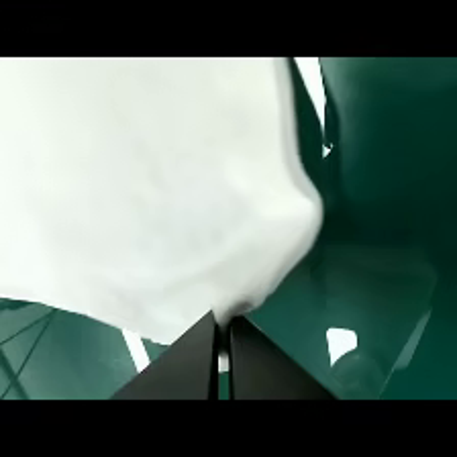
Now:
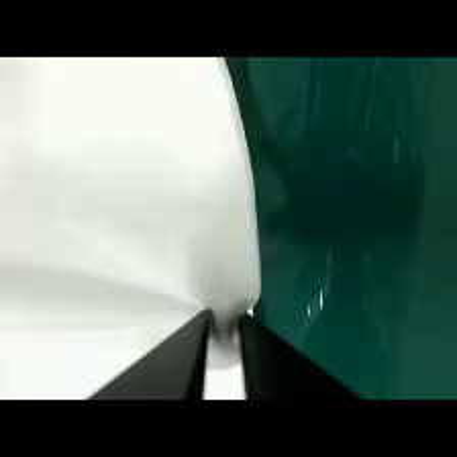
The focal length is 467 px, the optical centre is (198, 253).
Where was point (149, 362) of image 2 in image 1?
on the gripper
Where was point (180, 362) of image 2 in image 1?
on the gripper
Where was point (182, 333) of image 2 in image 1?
on the gripper
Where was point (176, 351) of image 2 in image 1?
on the gripper
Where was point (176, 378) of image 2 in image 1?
on the gripper
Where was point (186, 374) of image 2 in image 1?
on the gripper
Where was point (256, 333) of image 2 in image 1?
on the gripper
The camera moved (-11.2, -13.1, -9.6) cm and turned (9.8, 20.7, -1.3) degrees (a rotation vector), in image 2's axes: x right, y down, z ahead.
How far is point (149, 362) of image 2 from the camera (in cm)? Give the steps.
Same point in image 1: it moves with the camera, so can't triangulate
Estimated depth ≈ 12.2 cm
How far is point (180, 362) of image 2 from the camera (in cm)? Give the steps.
Same point in image 1: it moves with the camera, so can't triangulate
Estimated depth ≈ 12.4 cm
